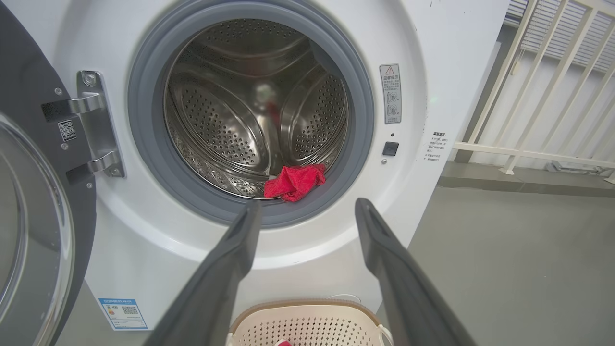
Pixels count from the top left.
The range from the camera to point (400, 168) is 39 centimeters.
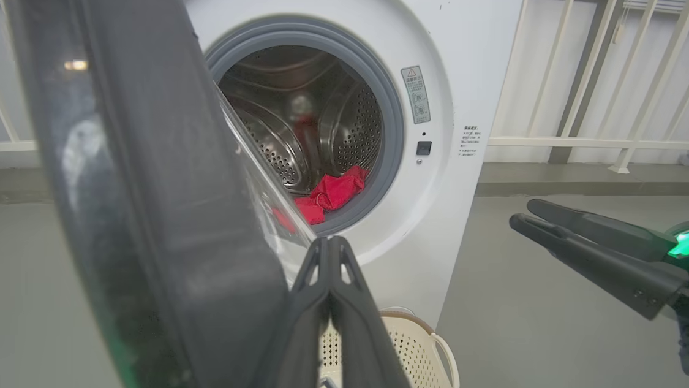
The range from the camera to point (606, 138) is 149 centimeters.
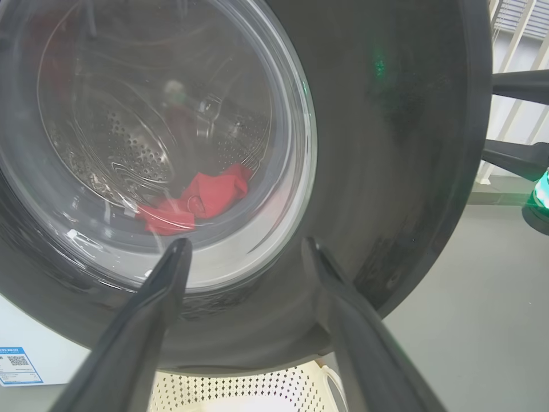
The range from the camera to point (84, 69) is 28 centimeters.
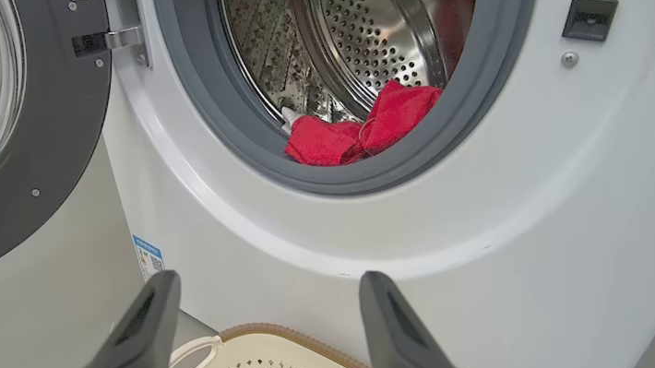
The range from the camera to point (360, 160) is 43 centimeters.
